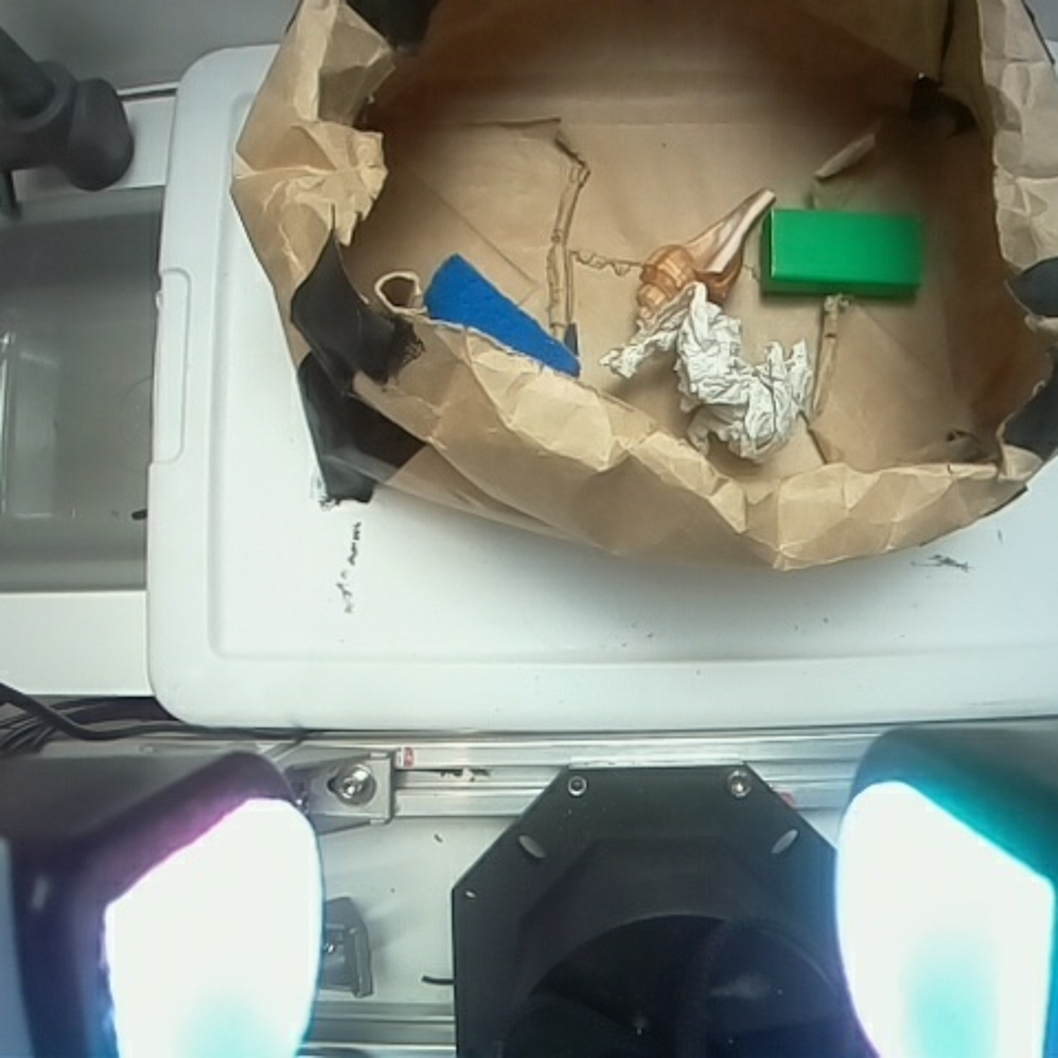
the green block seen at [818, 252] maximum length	7 cm
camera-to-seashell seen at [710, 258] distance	28 cm
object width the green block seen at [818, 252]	3 cm
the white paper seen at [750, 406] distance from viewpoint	26 cm
